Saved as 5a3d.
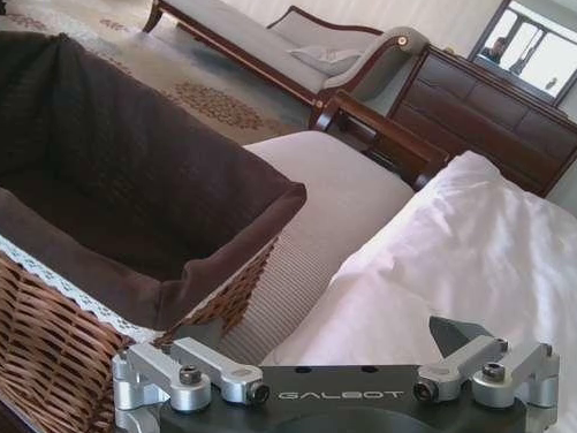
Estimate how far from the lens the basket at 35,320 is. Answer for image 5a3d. About 14.3 inches.
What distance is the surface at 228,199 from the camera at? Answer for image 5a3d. The surface at 228,199 sits about 23.7 inches away.
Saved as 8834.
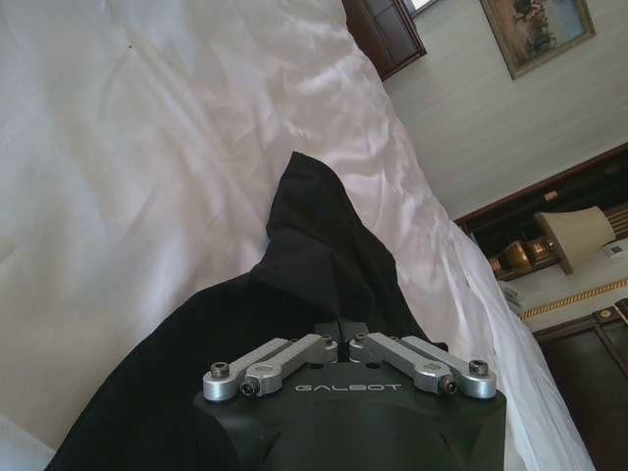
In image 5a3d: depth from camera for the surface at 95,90 The surface at 95,90 sits about 24.4 inches away.
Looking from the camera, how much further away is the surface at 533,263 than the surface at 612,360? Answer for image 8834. 24.7 inches farther.
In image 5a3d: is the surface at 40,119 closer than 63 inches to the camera Yes
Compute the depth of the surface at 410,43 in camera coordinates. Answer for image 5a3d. 105.2 inches or so.
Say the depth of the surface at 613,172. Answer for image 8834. It's about 124.9 inches away.
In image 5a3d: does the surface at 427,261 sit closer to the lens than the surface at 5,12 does Yes
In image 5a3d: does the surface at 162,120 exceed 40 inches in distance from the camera No
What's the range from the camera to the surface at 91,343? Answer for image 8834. Roughly 6.0 inches.
